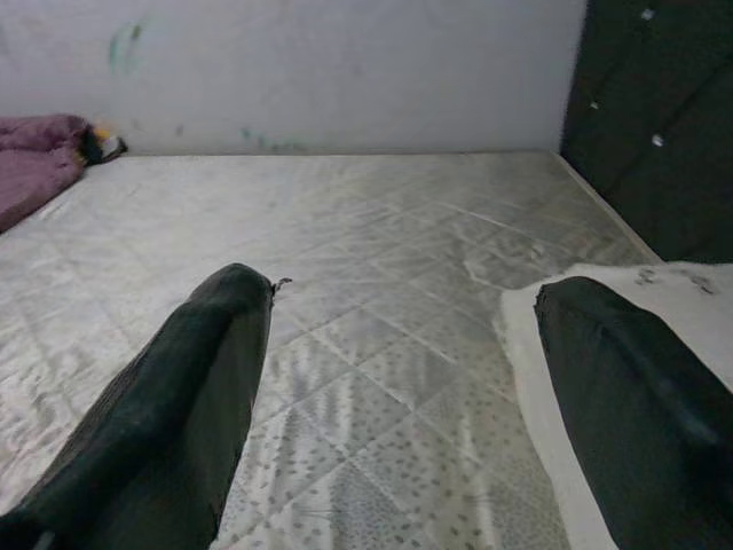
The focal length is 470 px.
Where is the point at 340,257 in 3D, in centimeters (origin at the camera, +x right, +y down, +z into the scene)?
(-5.0, -2.1, 82.8)

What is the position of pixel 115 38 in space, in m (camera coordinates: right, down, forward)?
(-0.632, -0.574, 1.159)

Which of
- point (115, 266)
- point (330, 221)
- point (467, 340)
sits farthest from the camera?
point (330, 221)

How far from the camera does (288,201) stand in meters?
1.022

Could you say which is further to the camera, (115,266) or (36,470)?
(115,266)

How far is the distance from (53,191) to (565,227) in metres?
1.118

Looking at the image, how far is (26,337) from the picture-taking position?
665 millimetres

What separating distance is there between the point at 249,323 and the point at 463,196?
98.3 centimetres

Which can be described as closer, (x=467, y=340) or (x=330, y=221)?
(x=467, y=340)

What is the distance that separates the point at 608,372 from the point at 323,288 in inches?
26.87

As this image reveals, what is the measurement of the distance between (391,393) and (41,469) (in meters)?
0.380

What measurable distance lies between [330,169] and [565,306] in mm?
1124

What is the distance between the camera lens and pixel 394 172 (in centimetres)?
115.0

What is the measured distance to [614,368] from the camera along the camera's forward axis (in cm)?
7.3

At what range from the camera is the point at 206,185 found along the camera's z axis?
3.619 ft

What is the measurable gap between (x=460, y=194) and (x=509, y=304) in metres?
0.463

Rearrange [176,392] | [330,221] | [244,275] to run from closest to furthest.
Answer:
1. [176,392]
2. [244,275]
3. [330,221]

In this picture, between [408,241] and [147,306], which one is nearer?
[147,306]

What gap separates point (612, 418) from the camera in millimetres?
74

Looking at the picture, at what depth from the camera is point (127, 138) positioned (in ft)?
4.229

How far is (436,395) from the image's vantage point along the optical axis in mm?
562

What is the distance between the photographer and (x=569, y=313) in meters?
0.087

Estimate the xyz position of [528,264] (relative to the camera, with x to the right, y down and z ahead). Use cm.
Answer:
(27.2, -0.9, 79.8)
